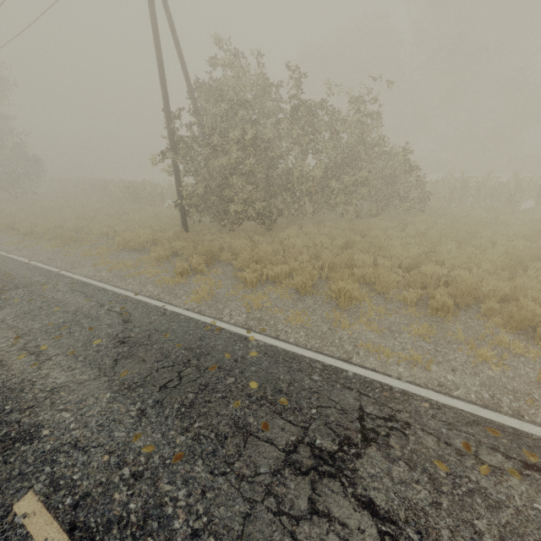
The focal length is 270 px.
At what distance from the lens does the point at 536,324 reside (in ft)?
17.5

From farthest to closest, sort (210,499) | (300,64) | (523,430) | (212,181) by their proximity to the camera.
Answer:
1. (300,64)
2. (212,181)
3. (523,430)
4. (210,499)

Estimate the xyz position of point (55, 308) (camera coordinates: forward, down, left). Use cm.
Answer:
(680, 97, 541)

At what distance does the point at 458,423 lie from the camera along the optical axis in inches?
140

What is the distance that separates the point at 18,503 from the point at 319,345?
4.51 m

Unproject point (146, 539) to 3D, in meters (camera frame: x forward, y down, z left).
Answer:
(2.60, 2.58, 1.19)

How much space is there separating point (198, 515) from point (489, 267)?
8.76m

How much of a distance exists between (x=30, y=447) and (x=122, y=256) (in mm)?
8349

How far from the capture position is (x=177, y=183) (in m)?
11.6

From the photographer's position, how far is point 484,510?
268cm

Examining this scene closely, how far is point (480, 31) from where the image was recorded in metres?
27.4

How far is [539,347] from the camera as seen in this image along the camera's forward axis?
4.95 metres

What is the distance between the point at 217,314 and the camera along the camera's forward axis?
21.4ft

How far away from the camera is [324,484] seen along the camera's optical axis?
294 centimetres

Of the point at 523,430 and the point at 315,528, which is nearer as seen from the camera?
the point at 315,528

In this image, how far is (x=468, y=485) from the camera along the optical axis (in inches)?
113

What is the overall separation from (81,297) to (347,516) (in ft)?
25.5

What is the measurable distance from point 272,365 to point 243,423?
1.16 meters

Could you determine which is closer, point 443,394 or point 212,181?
point 443,394

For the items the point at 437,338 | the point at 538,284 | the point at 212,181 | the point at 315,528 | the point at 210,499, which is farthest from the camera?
the point at 212,181

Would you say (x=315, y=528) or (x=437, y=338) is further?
(x=437, y=338)
